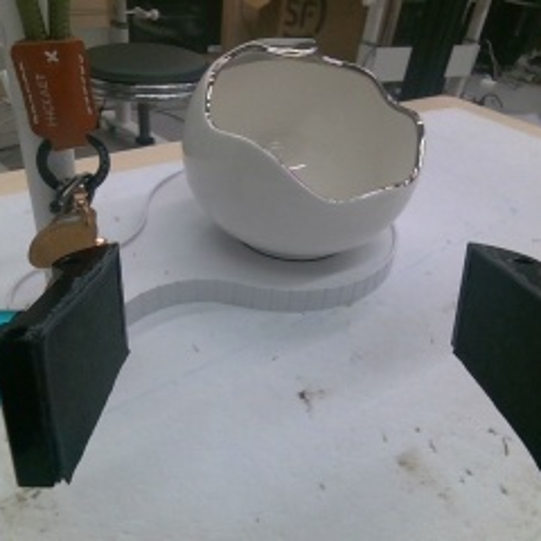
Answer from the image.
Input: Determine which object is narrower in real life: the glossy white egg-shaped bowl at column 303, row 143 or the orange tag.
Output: orange tag
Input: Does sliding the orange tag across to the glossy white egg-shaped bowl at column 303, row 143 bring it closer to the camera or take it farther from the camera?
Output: farther
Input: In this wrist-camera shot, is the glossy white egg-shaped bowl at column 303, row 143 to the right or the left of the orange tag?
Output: right
